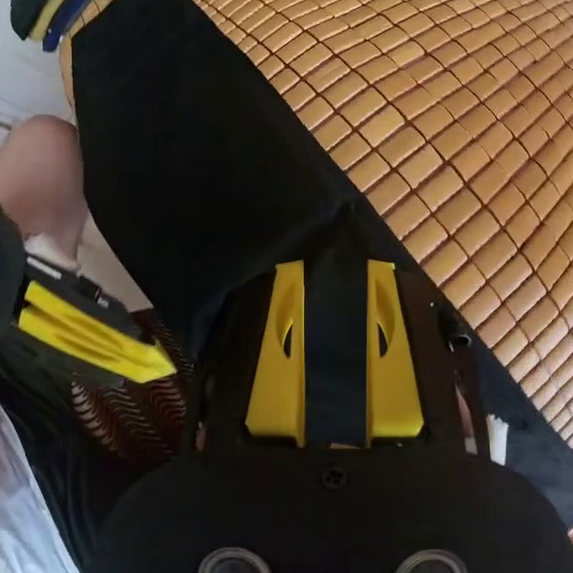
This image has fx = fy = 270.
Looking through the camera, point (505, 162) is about 0.175 m away.
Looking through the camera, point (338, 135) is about 0.209 m away.
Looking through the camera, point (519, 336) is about 0.178 m away.
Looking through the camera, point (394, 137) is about 0.198 m away.
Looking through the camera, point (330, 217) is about 0.213 m away.
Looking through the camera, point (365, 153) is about 0.205 m away.
